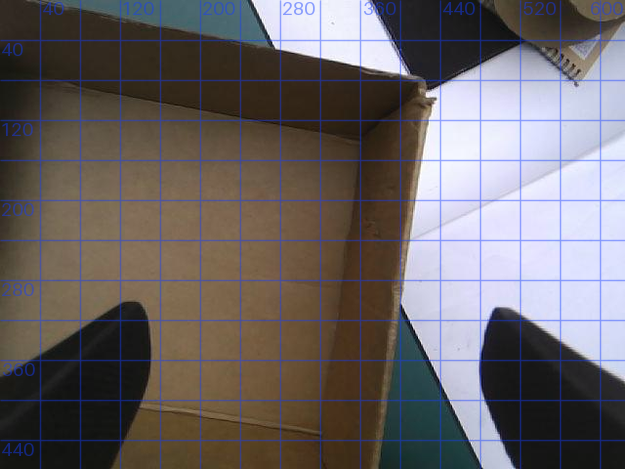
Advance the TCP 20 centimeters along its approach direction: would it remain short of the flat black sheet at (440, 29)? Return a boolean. True
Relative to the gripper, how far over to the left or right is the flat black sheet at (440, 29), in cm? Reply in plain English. Roughly 11.9 centimeters right.
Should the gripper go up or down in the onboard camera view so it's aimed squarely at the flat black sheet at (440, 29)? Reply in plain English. Up in the wrist-cam view.
